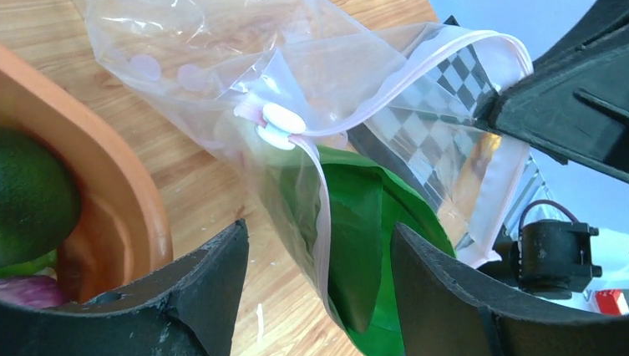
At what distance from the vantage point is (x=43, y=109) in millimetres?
138

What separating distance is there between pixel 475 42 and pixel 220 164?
26.7cm

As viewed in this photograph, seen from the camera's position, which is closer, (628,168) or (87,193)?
(628,168)

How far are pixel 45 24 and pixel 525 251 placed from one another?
536 millimetres

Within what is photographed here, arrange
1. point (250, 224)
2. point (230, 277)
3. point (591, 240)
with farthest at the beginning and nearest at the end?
point (591, 240) → point (250, 224) → point (230, 277)

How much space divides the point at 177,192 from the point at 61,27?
162 millimetres

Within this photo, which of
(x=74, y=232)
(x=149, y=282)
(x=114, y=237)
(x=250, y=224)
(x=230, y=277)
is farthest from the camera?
(x=250, y=224)

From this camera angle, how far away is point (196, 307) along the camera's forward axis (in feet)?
0.280

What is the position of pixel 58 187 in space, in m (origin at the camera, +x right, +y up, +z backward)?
(-0.110, -0.004, -0.156)

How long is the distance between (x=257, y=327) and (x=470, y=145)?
0.256 meters

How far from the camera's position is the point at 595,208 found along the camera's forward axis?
2.165 feet

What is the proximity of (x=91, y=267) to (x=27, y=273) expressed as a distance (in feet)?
0.213

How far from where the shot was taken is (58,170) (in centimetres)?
16.0

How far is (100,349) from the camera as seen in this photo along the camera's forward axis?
0.165 feet

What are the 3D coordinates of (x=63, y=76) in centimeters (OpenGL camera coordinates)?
(-19.9, 8.0, -29.0)

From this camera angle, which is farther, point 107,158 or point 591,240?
point 591,240

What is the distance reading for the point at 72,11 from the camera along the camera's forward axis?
1.004 ft

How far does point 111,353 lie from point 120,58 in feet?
1.026

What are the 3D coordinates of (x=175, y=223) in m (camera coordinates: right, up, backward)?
(-0.118, -0.039, -0.308)

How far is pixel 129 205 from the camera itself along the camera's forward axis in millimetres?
154

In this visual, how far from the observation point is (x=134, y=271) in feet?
0.535

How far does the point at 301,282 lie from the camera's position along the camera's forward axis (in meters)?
0.360

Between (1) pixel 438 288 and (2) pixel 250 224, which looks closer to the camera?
(1) pixel 438 288
